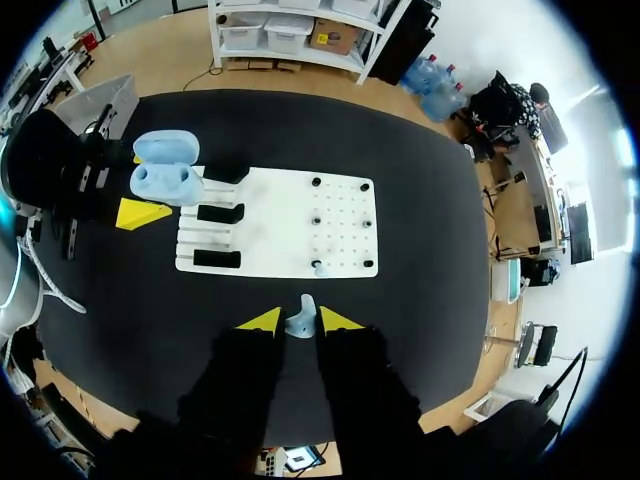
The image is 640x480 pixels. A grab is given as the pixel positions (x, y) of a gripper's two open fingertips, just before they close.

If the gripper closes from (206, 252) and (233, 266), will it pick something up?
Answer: No

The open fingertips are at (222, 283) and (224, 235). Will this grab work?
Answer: Yes

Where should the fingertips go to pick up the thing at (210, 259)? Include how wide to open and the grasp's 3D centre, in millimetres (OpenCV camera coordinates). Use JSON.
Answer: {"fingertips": [[219, 275], [220, 243]], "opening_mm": 42, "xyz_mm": [-116, 34, 260]}

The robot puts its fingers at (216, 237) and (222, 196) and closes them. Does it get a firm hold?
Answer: Yes

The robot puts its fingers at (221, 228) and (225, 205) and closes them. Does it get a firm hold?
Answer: Yes

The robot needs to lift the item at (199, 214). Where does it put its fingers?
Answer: [[221, 231], [224, 202]]

